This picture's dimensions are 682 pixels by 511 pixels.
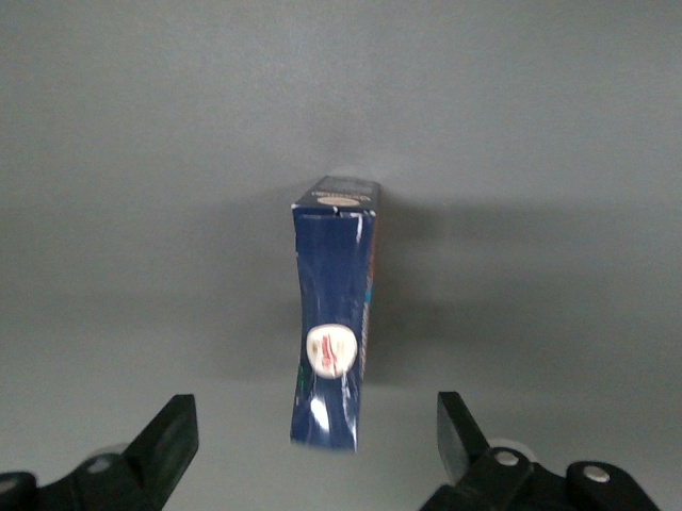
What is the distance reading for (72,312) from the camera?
1.090 ft

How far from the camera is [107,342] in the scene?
1.105ft

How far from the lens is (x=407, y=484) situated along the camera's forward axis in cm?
34.4

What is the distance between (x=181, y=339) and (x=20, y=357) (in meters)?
0.151

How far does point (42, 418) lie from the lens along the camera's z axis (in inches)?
14.37

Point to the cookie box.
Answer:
(336, 309)

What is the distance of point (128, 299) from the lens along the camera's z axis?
323mm

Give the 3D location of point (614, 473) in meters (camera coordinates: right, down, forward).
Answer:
(0.062, 0.048, 0.094)

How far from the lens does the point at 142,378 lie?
342 millimetres

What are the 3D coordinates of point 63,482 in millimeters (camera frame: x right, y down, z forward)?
(-70, 55, 102)

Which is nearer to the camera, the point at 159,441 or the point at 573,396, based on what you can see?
the point at 159,441

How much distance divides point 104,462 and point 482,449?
0.099m

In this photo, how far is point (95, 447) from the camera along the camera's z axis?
1.207 feet

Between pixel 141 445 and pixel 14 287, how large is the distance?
0.304m

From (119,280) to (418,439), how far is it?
10.49 inches

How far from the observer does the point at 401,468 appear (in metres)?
0.342

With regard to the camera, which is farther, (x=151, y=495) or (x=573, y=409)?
(x=573, y=409)
